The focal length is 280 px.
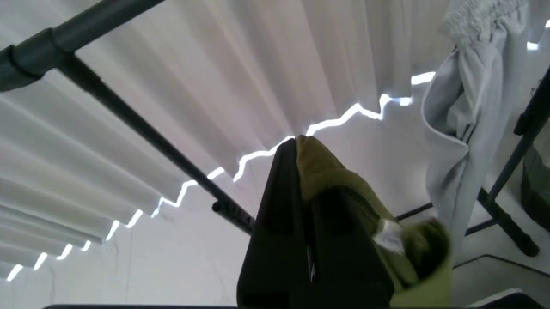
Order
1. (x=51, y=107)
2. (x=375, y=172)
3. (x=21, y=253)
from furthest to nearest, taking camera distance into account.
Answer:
(x=21, y=253)
(x=375, y=172)
(x=51, y=107)

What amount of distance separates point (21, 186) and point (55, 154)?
251 mm

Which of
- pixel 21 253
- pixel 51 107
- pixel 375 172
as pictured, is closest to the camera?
pixel 51 107

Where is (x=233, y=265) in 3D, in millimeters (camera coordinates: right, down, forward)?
(-182, 499, 1268)

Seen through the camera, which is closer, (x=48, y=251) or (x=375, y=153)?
(x=375, y=153)

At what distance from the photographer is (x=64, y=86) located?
97.0cm

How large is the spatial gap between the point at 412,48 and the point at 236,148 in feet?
3.110

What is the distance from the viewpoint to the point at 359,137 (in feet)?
4.532

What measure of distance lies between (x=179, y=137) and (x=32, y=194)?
27.93 inches

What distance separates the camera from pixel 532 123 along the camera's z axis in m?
0.664

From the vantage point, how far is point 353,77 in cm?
127.5

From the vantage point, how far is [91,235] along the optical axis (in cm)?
156.1

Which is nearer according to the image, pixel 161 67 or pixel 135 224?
pixel 161 67

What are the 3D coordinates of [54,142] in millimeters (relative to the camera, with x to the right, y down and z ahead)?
(-867, -55, 1097)

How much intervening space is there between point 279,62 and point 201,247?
3.095ft

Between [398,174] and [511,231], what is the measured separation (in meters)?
0.424

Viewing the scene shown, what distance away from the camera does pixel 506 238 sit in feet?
3.186

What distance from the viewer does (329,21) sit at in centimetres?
102.2

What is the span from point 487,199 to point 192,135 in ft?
3.924

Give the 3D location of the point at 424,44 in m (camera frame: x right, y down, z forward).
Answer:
(0.660, -0.488, 1.212)

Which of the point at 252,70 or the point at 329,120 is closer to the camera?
the point at 252,70

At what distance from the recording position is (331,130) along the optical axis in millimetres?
1456

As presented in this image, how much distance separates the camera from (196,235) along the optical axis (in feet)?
4.653
